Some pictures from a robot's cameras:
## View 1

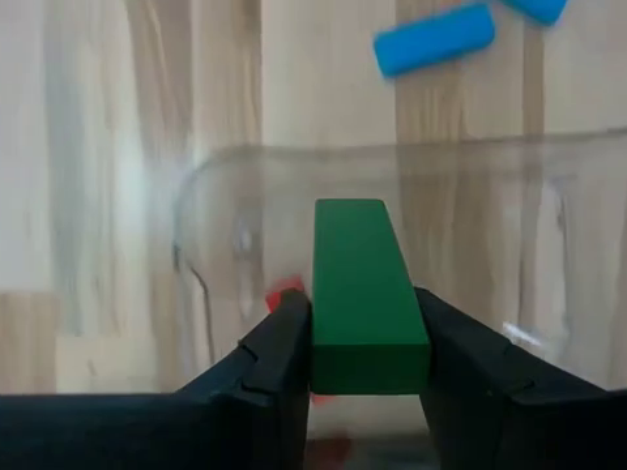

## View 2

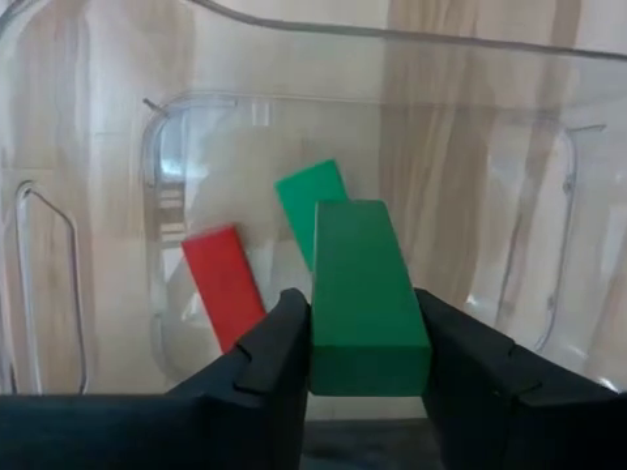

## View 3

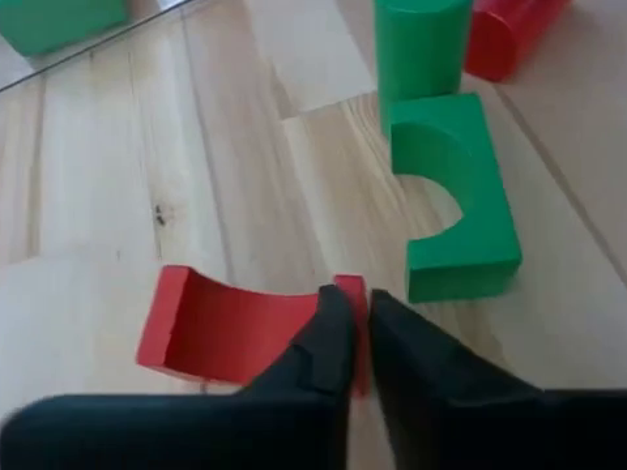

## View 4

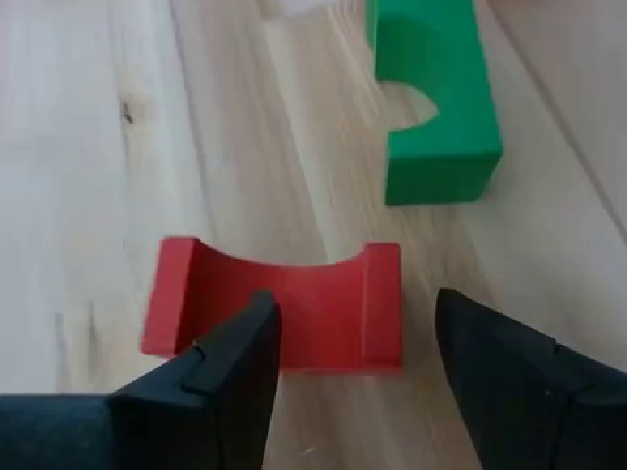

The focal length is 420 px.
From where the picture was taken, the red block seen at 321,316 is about 11 cm away.
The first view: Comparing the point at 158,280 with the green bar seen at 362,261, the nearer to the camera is the green bar seen at 362,261.
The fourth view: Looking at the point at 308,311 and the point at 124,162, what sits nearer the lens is the point at 308,311.
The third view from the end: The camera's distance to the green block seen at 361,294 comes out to 10 cm.
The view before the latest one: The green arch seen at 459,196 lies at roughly 13 cm from the camera.
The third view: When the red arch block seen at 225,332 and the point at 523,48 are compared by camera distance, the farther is the point at 523,48.
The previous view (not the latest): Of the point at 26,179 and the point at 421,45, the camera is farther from the point at 26,179.
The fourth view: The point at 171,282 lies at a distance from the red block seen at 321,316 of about 4 cm.
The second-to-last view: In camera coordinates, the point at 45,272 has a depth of 14 cm.
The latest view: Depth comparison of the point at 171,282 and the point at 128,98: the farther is the point at 128,98.
